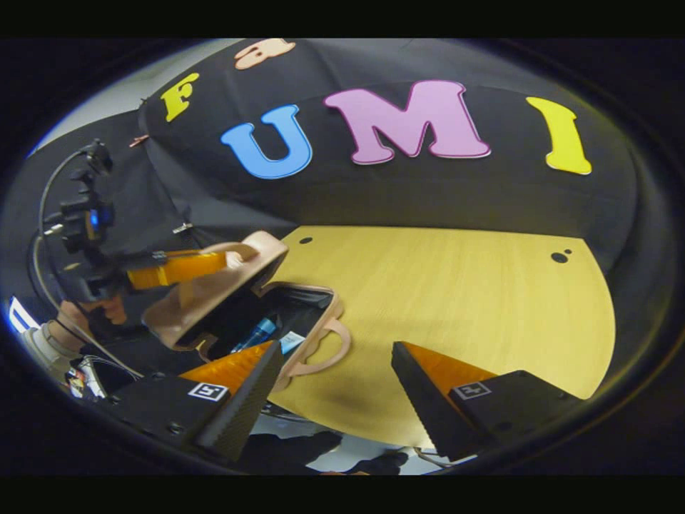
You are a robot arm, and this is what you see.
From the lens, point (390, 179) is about 59.7 centimetres away.
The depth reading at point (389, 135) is 47.8 centimetres.
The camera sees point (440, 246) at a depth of 58.1 centimetres.
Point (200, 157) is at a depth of 58.0 centimetres.
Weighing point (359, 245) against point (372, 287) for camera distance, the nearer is point (372, 287).
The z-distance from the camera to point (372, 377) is 31.7 centimetres.
